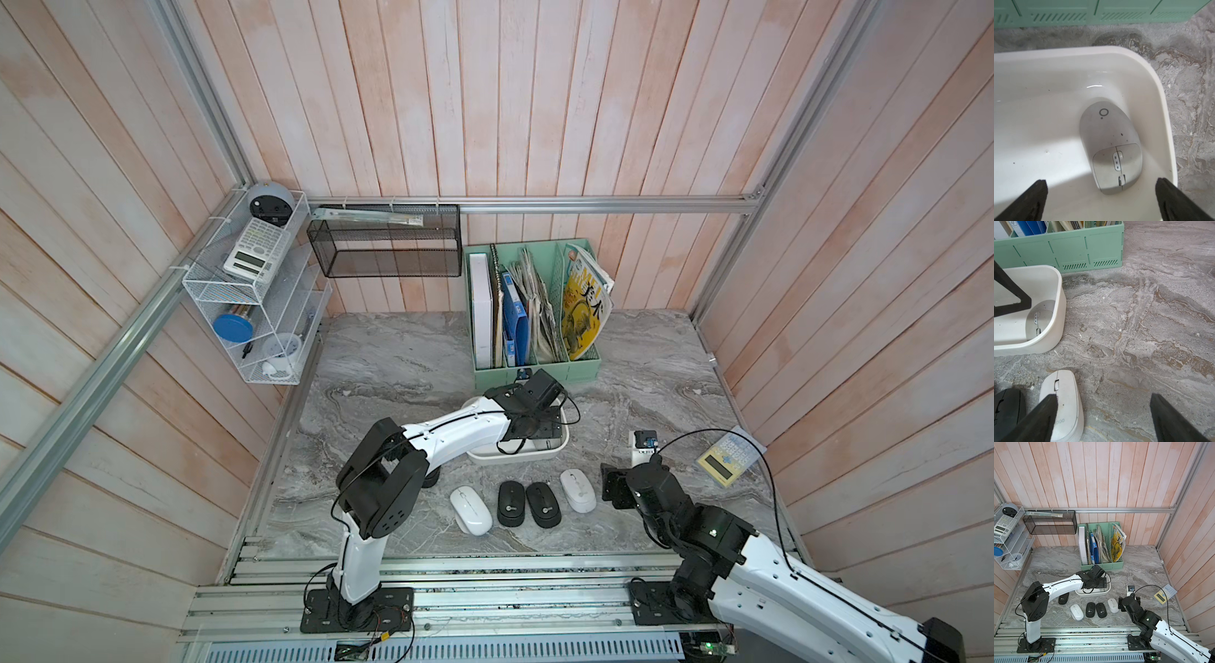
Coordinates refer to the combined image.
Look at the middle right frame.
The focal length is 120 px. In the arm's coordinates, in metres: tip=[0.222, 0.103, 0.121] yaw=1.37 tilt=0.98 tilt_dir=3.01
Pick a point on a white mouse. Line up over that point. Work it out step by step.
White mouse: pixel (1066, 393)
Going straight down, the gripper lands at: (1116, 403)
Offset right in the image ~ -0.071 m
Offset up in the image ~ 0.011 m
Image right, in the arm's axes = (cos(yaw), sin(yaw)) = (cos(1.37), sin(1.37)) = (0.199, 0.980)
Image up, in the arm's axes = (-sin(yaw), cos(yaw)) = (-0.980, 0.199)
Move = offset right * image right + offset up * image up = -0.071 * (0.199, 0.980) + 0.011 * (-0.980, 0.199) = (-0.025, -0.067) m
New position = tip + move = (0.222, 0.103) + (-0.025, -0.067) = (0.197, 0.036) m
Length of the move = sqrt((-0.025)**2 + (-0.067)**2) = 0.072 m
Lined up to begin with (within 0.02 m)? 0.072 >= 0.02, so no
